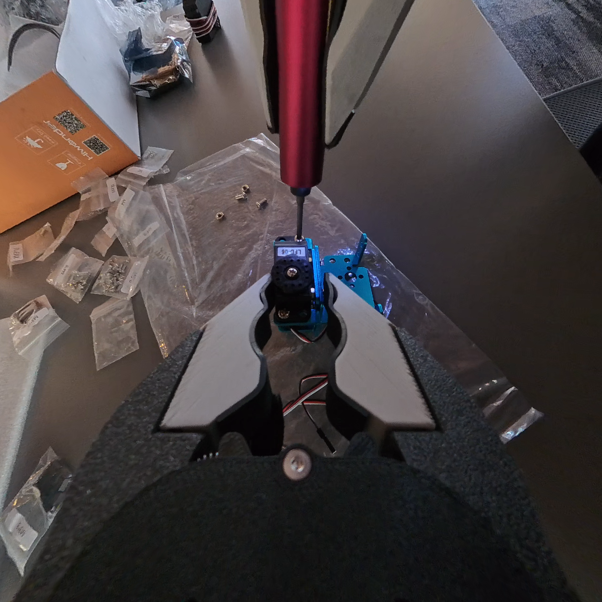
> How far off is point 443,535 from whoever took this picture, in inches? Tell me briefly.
Point 443,535 has a depth from the camera of 1.7 inches.
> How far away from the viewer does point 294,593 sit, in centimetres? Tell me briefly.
The distance between the lens and point 294,593 is 3.7 centimetres.
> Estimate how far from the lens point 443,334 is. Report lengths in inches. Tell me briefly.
Point 443,334 appears at a camera distance of 5.9 inches.
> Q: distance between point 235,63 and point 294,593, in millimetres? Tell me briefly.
The estimated distance from point 294,593 to point 235,63 is 431 millimetres.
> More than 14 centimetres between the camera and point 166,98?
yep
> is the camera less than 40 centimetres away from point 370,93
yep
